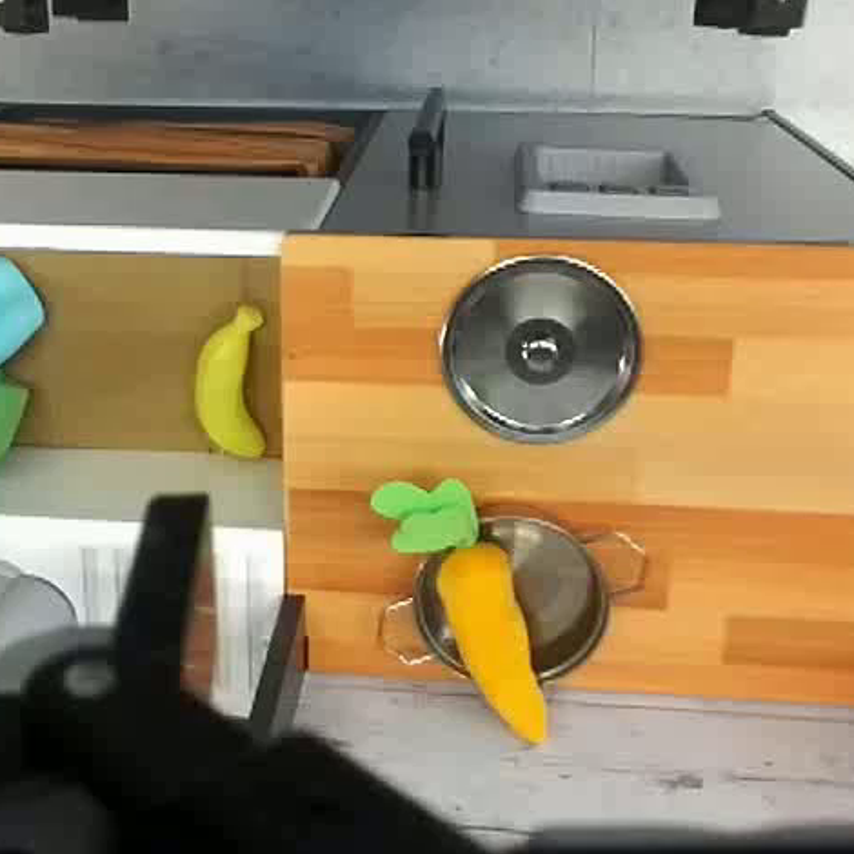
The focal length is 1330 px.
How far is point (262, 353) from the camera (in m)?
0.76
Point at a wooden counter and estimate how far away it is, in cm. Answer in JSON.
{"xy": [791, 444], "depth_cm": 65.0}
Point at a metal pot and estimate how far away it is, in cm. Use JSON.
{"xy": [564, 589], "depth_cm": 67.9}
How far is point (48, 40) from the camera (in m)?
1.19
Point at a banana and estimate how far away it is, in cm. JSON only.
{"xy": [228, 384], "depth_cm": 75.6}
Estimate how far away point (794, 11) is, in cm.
42.6
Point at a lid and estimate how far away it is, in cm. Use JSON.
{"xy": [542, 349], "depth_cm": 64.6}
